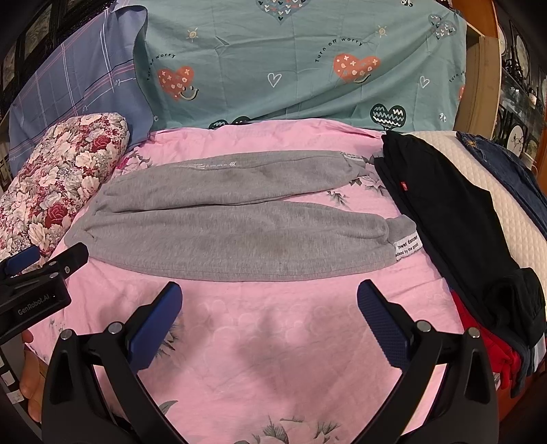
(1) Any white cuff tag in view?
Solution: Yes.
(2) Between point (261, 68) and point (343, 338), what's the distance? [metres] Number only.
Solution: 0.705
